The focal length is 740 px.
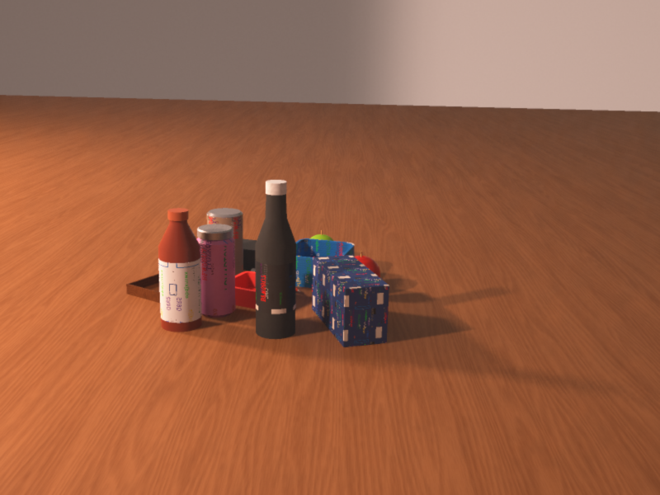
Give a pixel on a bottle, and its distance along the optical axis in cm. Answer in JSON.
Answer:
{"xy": [180, 275], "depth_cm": 109.3}

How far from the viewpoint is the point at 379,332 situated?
1085 millimetres

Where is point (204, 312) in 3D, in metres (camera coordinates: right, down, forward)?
(-0.199, 0.103, 1.174)

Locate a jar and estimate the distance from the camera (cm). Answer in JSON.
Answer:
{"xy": [217, 270], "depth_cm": 115.2}

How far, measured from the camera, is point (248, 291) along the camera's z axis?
1.219m

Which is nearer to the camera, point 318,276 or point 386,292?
point 386,292

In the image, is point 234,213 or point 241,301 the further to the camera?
point 234,213

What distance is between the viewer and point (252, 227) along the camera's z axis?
1767 millimetres

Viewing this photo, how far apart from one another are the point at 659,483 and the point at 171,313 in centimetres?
68.9

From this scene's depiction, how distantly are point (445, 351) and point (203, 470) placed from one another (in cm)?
43.8

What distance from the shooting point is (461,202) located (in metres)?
2.111

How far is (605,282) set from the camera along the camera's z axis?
4.619ft

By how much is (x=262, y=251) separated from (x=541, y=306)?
50.9 cm

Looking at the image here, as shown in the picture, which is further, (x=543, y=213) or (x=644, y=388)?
(x=543, y=213)

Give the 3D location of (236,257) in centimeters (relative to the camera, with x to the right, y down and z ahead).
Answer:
(-17.3, 1.9, 136.7)

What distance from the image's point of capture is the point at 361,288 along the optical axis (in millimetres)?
1057

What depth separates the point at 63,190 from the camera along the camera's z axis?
2149mm

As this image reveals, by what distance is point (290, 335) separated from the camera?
1.110 m

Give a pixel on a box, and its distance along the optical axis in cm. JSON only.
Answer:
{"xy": [350, 300], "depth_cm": 105.7}

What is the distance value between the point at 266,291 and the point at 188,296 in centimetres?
12.2
